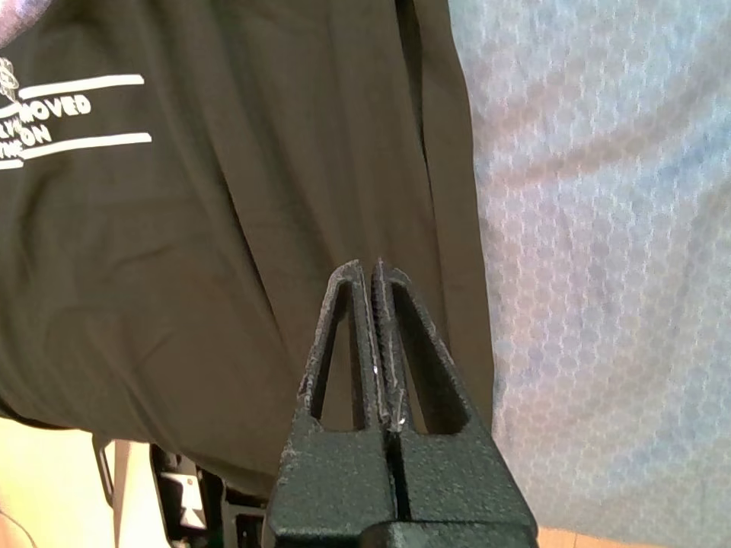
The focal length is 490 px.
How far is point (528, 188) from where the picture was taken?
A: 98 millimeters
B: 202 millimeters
B: 202 millimeters
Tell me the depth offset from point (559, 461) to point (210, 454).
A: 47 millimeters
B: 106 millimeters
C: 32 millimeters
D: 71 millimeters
A: 47 millimeters
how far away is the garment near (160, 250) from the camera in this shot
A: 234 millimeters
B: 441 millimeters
A: 234 millimeters
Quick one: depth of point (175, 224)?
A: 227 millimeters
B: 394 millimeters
A: 227 millimeters
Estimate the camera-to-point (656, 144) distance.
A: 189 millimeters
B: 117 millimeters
A: 189 millimeters
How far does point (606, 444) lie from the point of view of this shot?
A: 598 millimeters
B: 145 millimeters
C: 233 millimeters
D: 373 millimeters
C: 233 millimeters
